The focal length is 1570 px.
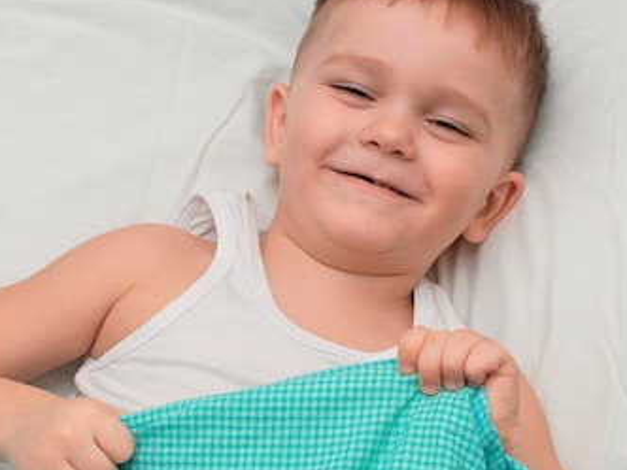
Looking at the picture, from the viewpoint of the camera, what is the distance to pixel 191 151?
52.7 inches

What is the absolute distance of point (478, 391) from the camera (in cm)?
104

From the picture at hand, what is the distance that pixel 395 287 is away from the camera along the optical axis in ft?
4.14

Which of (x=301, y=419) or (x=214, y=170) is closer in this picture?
(x=301, y=419)

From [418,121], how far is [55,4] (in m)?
0.38

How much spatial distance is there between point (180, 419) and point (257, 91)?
40cm

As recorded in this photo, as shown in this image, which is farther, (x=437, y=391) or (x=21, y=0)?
(x=21, y=0)

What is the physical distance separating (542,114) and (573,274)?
158 mm

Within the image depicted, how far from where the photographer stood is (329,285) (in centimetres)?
124

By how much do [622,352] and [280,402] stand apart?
0.99 ft

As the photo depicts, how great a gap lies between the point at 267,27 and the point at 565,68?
27cm

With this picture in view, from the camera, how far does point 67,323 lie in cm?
119

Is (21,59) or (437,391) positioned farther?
(21,59)

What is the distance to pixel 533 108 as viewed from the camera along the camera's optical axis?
4.23 ft

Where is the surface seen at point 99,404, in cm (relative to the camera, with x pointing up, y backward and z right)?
(-12, -106, -15)

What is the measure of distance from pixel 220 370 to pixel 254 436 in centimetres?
12

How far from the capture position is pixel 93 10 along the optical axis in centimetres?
139

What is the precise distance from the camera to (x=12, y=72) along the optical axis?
1.37m

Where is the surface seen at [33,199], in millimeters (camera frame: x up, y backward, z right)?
(30, -1308, -234)

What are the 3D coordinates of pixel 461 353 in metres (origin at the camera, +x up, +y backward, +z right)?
(-0.08, -1.04, 0.10)

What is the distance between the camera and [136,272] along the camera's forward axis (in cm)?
121
